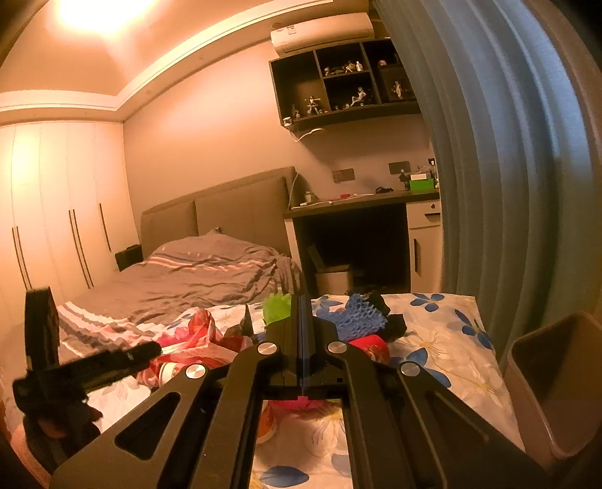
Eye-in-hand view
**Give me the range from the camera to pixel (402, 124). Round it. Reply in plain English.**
It's 1.5 metres away.

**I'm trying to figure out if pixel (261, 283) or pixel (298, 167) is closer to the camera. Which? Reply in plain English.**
Pixel (261, 283), it seems.

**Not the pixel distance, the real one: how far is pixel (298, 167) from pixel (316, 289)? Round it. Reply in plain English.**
They're about 1.0 metres apart.

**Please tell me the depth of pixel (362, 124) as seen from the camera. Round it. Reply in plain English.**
Roughly 1.6 metres from the viewpoint.

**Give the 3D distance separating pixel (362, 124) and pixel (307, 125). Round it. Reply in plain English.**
About 0.4 metres.

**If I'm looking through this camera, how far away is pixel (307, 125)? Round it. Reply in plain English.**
I'd say 1.6 metres.

